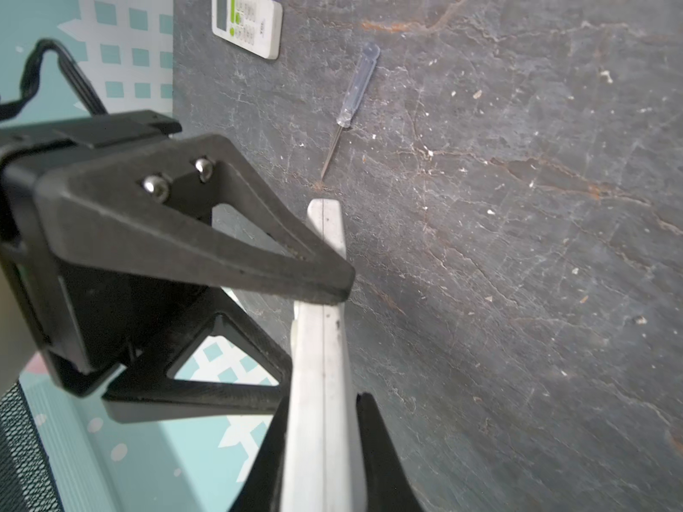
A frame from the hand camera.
Depth-wise, pixel (418,278) exceeds pixel (189,168) by 22.3 centimetres.
Measured in 3D, the distance from pixel (304,240) to pixel (189,168) is 4.4 centimetres.
Along the camera's viewing axis, pixel (175,18) is 47.9 centimetres out.
The estimated depth of pixel (614,469) from the camera is 25.0 centimetres.
